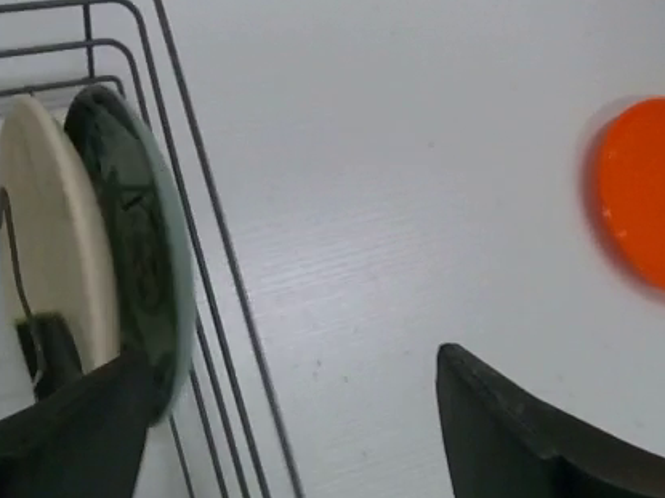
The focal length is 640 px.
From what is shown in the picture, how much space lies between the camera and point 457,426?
12.8 cm

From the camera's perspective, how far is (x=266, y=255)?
1.223ft

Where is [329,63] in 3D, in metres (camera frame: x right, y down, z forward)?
(-0.002, -0.120, 0.416)

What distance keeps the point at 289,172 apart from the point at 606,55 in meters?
0.270

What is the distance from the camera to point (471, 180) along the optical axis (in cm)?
42.5

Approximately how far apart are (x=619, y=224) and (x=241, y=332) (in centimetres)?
27.3

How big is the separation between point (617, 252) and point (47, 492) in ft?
1.408

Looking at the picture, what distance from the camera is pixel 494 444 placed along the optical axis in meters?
0.102

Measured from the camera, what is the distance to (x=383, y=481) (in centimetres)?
35.9

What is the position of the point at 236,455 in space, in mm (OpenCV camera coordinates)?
(-52, 111, 335)

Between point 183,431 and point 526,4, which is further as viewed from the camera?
point 526,4

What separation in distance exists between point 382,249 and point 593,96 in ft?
0.690

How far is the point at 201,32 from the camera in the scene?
15.59 inches

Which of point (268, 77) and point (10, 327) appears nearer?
point (10, 327)

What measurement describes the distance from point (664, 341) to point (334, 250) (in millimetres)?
242

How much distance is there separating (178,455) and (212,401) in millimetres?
33

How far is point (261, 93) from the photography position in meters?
0.398

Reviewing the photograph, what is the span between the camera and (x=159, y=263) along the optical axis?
221 mm

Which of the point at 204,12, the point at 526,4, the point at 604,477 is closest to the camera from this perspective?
the point at 604,477

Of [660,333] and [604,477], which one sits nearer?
[604,477]

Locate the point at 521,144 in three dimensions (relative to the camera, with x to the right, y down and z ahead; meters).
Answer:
(0.130, -0.071, 0.443)

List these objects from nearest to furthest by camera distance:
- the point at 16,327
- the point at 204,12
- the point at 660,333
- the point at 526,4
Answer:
the point at 16,327 < the point at 204,12 < the point at 660,333 < the point at 526,4

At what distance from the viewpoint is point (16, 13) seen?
1.200 ft
